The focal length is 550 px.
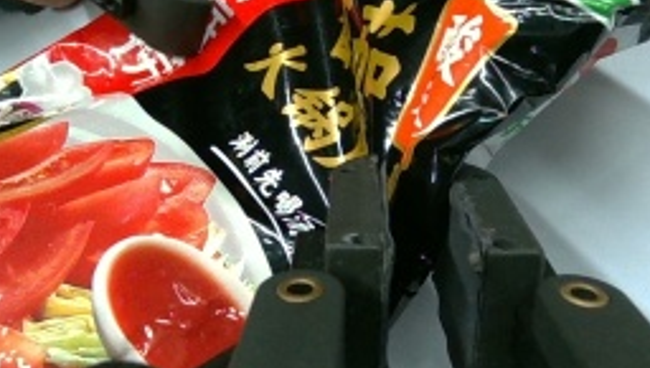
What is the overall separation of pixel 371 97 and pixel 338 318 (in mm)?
52

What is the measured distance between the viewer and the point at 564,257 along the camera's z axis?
0.12 metres

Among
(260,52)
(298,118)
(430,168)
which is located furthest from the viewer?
(260,52)

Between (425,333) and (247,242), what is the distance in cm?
4.7

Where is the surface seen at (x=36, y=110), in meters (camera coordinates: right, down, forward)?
(-0.079, -0.020, 0.155)

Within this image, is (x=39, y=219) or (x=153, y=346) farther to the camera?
(x=39, y=219)

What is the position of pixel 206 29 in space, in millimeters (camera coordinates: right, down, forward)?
(-33, -44, 157)

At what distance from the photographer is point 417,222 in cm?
9.0

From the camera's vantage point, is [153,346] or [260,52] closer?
[153,346]

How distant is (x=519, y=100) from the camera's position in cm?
8.4

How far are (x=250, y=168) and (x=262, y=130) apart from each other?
0.01 meters

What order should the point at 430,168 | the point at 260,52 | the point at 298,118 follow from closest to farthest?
the point at 430,168, the point at 298,118, the point at 260,52

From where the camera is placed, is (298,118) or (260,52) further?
(260,52)

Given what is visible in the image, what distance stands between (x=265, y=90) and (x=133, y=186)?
3.8cm

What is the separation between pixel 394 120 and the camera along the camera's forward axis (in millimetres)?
95

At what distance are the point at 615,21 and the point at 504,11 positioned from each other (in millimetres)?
17

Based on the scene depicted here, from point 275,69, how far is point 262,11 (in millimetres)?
32

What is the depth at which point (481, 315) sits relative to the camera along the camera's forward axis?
0.07 meters

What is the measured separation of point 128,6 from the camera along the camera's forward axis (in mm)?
149

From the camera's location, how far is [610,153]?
12.8 centimetres

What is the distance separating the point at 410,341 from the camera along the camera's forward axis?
121 millimetres

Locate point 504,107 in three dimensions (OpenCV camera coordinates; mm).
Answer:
(28, -12, 85)

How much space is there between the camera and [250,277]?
97 mm
